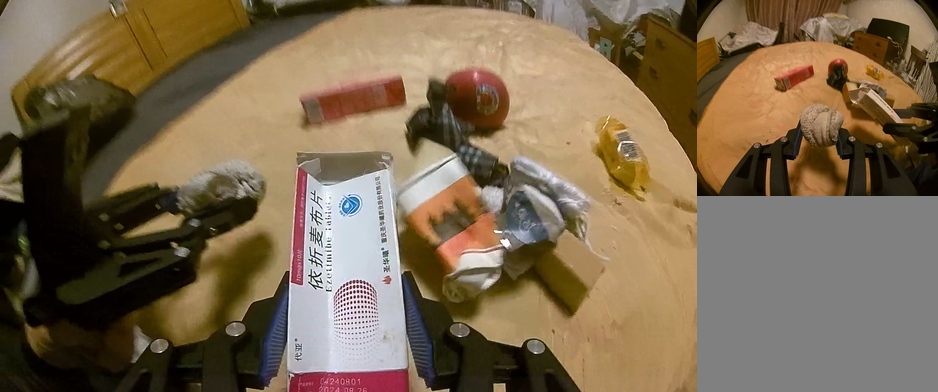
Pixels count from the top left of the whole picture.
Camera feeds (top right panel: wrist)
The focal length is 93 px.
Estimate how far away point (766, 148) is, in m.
0.061
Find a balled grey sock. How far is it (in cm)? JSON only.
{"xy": [821, 125], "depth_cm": 8.0}
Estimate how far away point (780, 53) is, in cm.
59.5
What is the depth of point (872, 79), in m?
0.341
